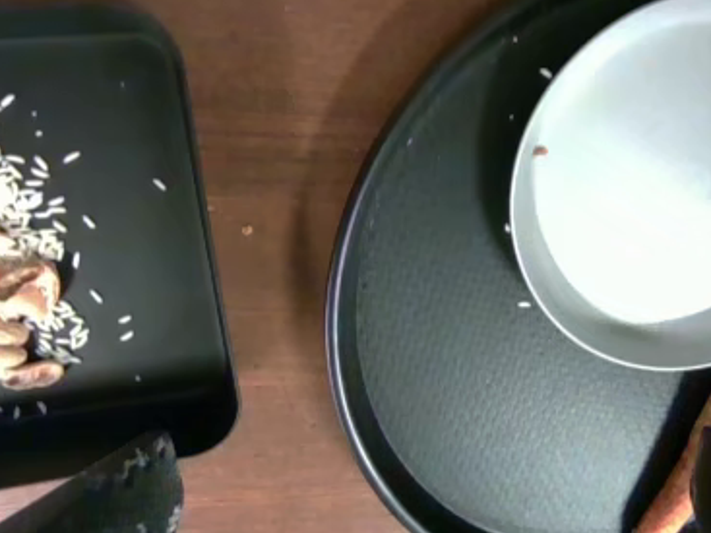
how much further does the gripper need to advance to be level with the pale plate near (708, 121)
24.6 cm
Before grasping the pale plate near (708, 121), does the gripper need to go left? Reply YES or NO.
NO
